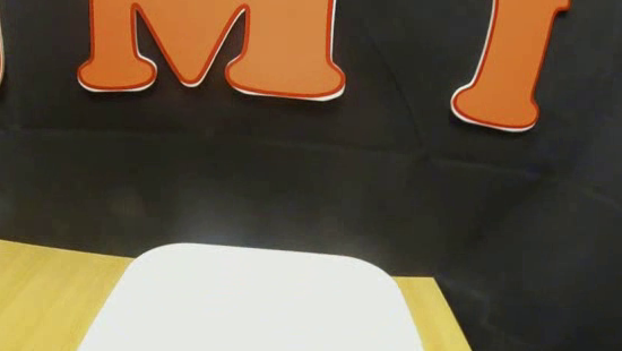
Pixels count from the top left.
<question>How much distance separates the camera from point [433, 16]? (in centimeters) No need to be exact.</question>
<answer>Maybe 40 centimeters.</answer>
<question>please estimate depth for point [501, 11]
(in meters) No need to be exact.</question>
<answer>Depth: 0.39 meters.</answer>
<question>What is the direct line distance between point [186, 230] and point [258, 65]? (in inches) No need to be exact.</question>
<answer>About 13 inches, straight-line.</answer>
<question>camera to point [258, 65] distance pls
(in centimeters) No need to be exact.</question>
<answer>It's 43 centimeters away.</answer>
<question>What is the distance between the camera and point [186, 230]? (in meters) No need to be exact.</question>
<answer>Roughly 0.59 meters.</answer>
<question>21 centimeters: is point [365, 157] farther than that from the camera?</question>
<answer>Yep</answer>
